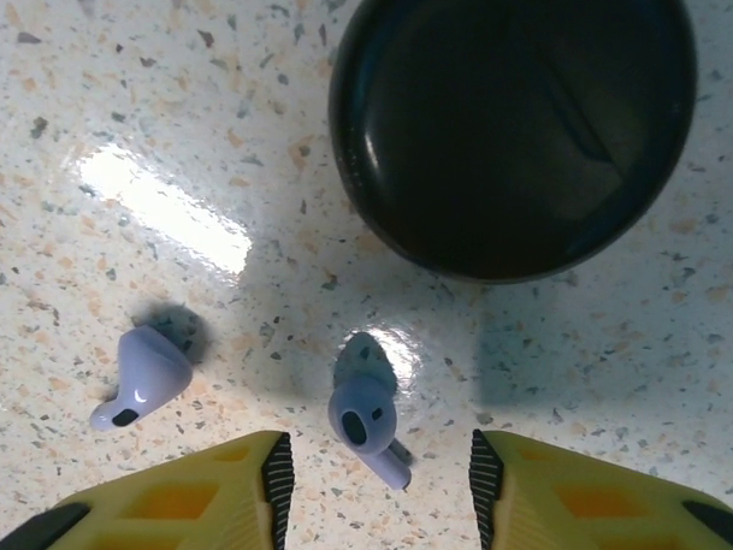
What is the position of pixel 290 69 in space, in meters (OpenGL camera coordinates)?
(-0.012, 0.034, -0.077)

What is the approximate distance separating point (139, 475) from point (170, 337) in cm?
3.5

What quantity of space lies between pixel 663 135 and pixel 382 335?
0.059m

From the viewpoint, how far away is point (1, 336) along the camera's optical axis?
103mm

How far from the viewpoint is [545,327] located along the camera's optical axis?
9.3 centimetres

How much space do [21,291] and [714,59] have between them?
13.4cm

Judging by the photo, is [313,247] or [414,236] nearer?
[414,236]

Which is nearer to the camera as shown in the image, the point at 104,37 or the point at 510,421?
the point at 104,37

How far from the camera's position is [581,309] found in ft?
0.297

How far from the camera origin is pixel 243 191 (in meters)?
0.086

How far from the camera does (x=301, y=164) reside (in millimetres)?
83

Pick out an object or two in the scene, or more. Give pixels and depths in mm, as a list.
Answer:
- black round case (510, 123): 60 mm
- speckled table (167, 93): 80 mm

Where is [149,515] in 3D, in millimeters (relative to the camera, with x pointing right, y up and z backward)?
(-31, -34, -67)

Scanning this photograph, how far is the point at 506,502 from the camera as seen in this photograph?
69 mm

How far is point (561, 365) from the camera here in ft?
0.315

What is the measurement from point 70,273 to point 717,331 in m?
0.129

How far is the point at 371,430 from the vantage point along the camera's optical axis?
92 millimetres
